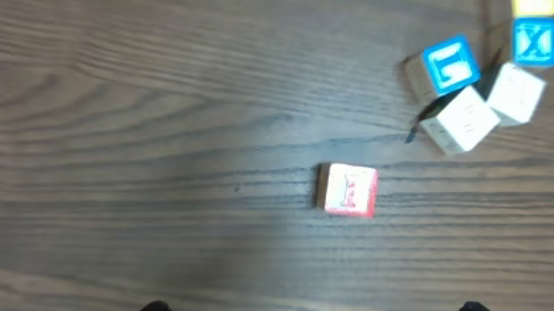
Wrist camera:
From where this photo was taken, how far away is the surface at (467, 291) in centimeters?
Approx. 28.4 centimeters.
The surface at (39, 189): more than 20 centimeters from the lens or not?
Yes.
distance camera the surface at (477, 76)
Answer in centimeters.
Approx. 25.8 centimeters.
